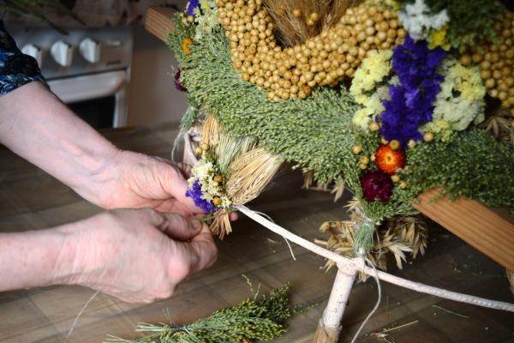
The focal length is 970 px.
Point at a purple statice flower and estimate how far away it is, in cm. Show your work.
Location: (412, 91)
Opposite edges: (402, 146), (424, 40)
Span in pixels = sqrt((424 - 402)^2 + (146 - 40)^2) = 108 px
True span: about 8.4 cm
Distance = focal length * true span / span in pixels = 970 * 8.4 / 108 = 75.4 cm
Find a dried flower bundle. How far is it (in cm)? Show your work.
Location: (233, 172)
Opposite edges: (230, 232), (235, 138)
Span in pixels = sqrt((235 - 230)^2 + (232 - 138)^2) = 94 px
True span: about 8.6 cm
Distance = focal length * true span / span in pixels = 970 * 8.6 / 94 = 88.7 cm
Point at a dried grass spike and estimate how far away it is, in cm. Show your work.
Location: (251, 175)
Opposite edges: (230, 198), (270, 154)
Span in pixels = sqrt((270 - 230)^2 + (198 - 154)^2) = 59 px
True span: about 5.3 cm
Distance = focal length * true span / span in pixels = 970 * 5.3 / 59 = 87.1 cm
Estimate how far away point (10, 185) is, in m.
1.02
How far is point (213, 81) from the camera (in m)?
0.87
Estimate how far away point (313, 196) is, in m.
1.13
